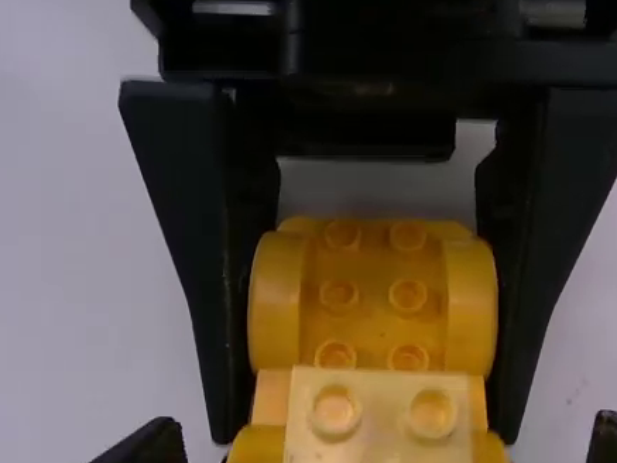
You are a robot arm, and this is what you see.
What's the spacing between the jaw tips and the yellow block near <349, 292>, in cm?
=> 4.1 cm, roughly.
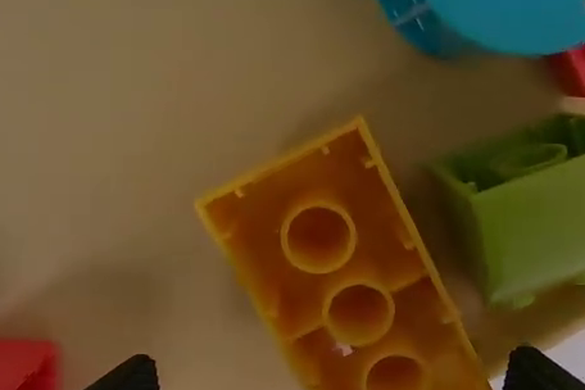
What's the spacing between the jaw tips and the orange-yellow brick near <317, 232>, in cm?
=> 2.8 cm, roughly.
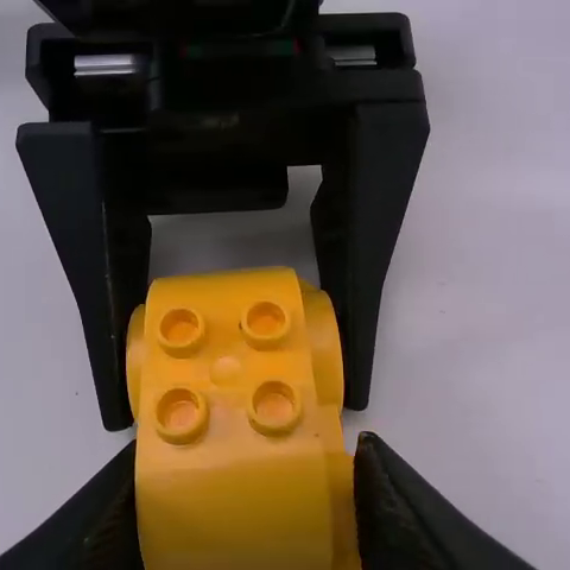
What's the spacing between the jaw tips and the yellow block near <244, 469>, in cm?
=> 0.8 cm, roughly.
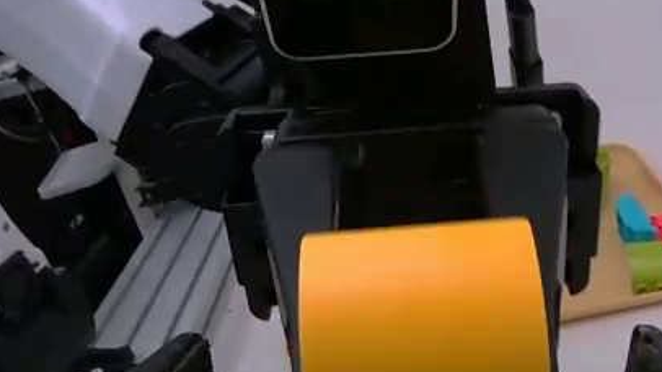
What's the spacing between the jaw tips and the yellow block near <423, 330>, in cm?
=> 1.8 cm, roughly.
